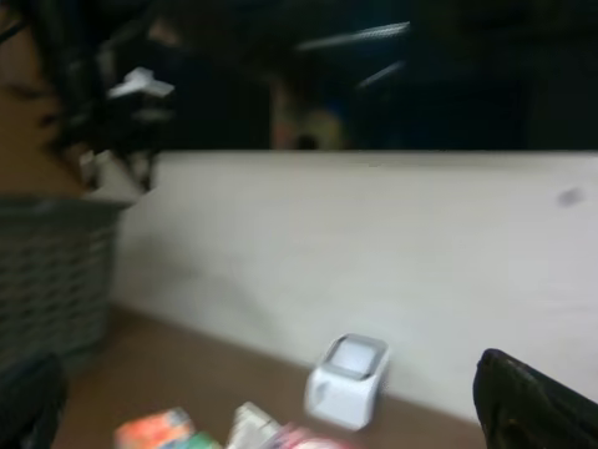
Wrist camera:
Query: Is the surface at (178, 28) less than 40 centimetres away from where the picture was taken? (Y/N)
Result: N.
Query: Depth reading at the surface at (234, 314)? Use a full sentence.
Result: The distance from the camera to the surface at (234, 314) is 83.3 centimetres.
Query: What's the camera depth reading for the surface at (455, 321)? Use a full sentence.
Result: The estimated depth of the surface at (455, 321) from the camera is 61.9 centimetres.
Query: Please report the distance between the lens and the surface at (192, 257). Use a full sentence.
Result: Looking through the camera, the surface at (192, 257) is about 88.4 centimetres away.
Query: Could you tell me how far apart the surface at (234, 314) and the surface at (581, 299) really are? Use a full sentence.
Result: Taking depth into account, the surface at (234, 314) and the surface at (581, 299) are 57.9 centimetres apart.
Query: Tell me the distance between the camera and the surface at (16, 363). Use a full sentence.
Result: The surface at (16, 363) has a depth from the camera of 55.4 centimetres.
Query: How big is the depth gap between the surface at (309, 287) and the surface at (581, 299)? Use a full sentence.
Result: Behind the surface at (581, 299), at a greater camera distance, sits the surface at (309, 287), by 19.8 centimetres.
